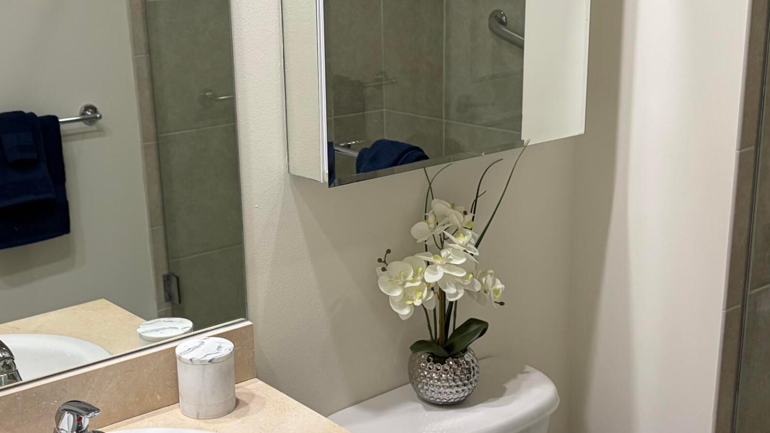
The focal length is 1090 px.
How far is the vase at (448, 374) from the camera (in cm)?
203.0
